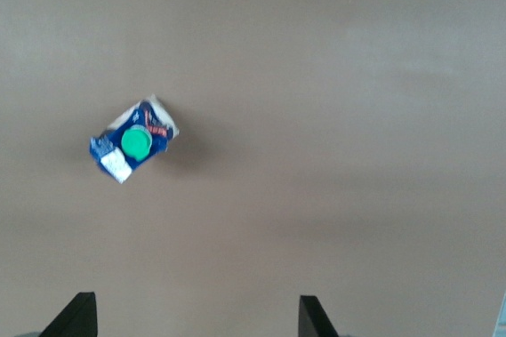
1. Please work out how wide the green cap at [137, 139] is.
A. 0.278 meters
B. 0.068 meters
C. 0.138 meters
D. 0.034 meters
D
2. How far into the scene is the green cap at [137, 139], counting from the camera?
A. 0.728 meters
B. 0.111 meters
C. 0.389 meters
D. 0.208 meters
C
